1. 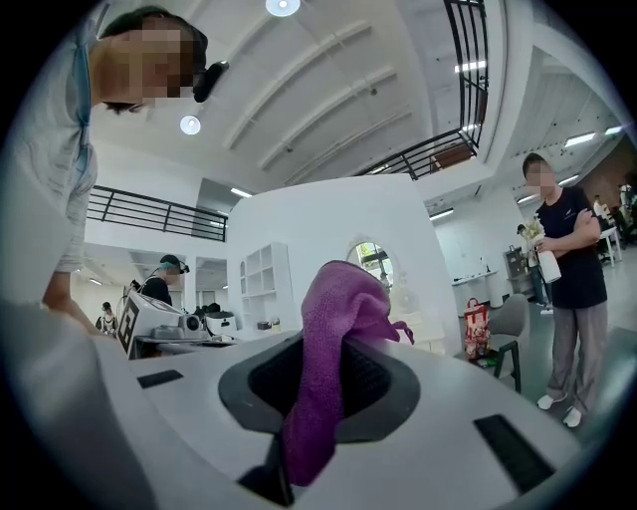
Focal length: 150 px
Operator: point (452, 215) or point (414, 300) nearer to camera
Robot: Point (414, 300).
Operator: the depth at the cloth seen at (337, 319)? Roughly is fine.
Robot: 0.1 meters.
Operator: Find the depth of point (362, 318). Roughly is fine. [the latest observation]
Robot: 0.1 meters.
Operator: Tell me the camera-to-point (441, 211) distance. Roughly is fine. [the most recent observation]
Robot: 2.7 meters.
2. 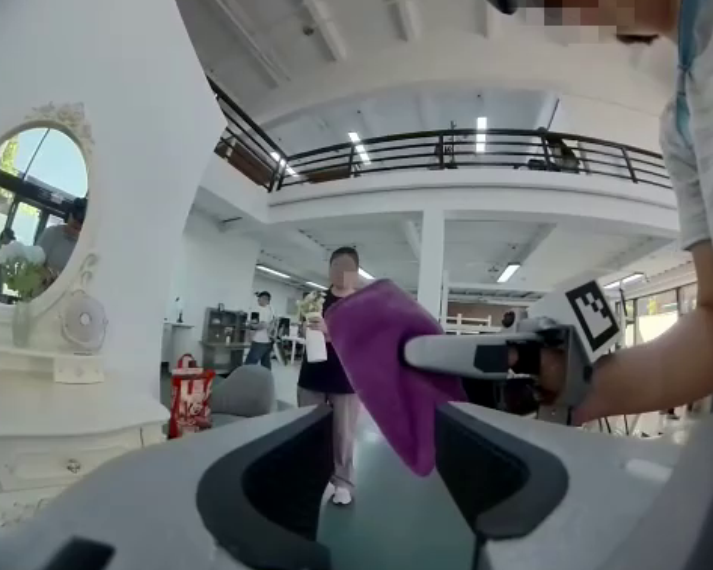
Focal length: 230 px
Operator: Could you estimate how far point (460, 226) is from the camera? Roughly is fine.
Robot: 2.9 meters.
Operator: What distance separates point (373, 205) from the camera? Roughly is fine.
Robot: 2.6 meters.
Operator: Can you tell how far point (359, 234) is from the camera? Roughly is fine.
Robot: 3.7 meters.
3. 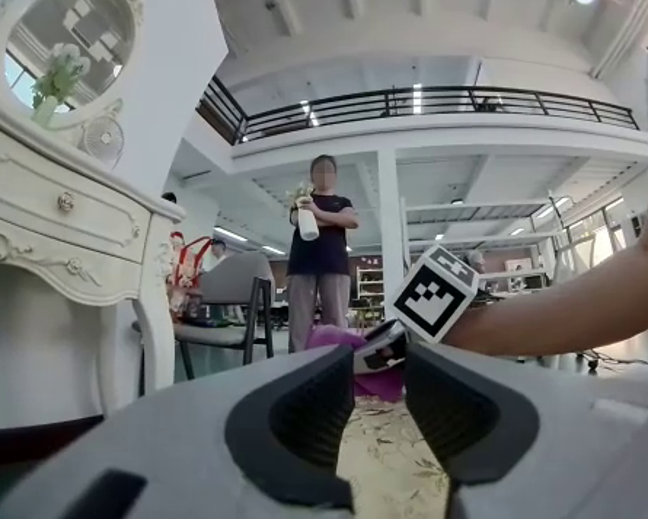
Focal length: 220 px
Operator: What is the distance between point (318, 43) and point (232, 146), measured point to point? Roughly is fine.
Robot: 2.6 meters.
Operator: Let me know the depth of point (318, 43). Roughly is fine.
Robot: 3.1 meters.
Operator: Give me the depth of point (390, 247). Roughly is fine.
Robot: 2.3 meters.
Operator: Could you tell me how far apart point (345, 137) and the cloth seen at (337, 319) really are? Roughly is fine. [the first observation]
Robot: 5.7 meters.
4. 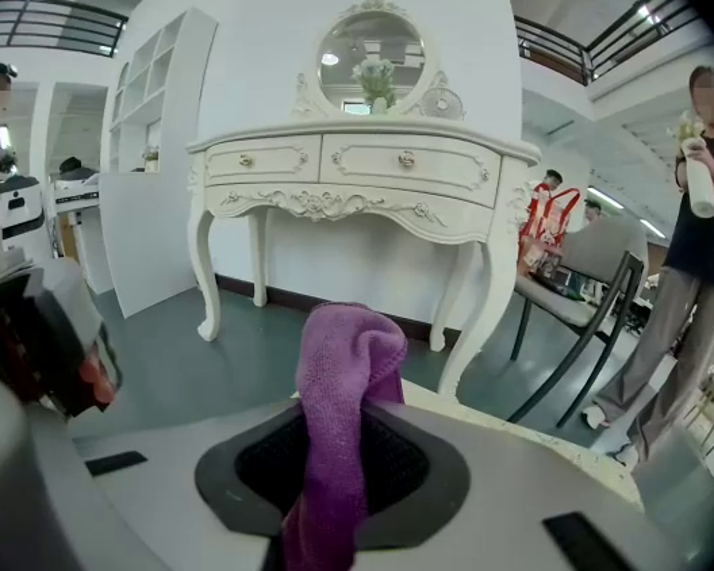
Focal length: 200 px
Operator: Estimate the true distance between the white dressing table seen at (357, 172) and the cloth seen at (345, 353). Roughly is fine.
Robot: 0.4 meters.
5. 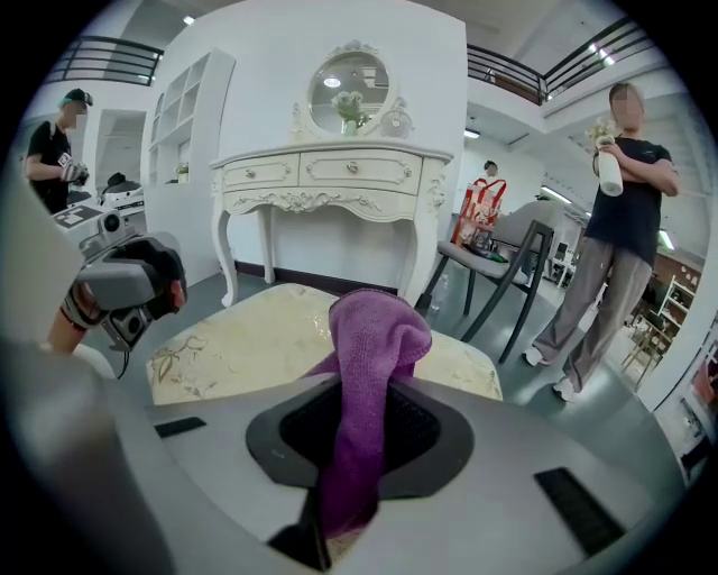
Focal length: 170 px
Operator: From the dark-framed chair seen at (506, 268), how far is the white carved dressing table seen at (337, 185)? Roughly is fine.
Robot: 0.6 meters.
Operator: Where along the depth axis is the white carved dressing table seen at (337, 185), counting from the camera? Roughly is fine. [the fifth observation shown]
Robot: 0.5 meters.
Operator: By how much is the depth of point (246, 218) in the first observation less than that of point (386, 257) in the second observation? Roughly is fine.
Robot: 1.4 meters.
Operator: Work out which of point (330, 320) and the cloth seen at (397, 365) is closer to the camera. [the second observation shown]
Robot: The cloth seen at (397, 365).
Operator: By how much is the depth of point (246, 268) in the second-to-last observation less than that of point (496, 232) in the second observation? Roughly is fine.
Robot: 1.7 meters.
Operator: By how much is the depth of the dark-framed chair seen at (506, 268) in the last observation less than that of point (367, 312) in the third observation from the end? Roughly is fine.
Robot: 3.9 meters.
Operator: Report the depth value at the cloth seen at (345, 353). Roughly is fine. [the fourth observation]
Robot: 0.1 meters.
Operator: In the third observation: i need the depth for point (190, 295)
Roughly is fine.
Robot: 0.8 meters.
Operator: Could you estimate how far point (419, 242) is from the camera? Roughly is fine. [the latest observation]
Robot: 0.5 meters.
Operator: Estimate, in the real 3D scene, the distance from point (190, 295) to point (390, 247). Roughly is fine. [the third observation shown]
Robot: 1.9 meters.
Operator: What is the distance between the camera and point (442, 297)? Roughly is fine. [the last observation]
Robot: 1.1 meters.
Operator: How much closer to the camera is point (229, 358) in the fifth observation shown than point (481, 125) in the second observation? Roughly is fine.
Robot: 2.8 meters.
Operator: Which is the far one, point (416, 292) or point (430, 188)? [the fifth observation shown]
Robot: Point (416, 292).
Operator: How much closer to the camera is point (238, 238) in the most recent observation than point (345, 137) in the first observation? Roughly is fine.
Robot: 3.0 meters.
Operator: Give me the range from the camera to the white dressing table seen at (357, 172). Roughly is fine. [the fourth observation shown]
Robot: 0.4 meters.
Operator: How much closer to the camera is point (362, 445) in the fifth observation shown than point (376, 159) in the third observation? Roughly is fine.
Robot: 2.6 meters.
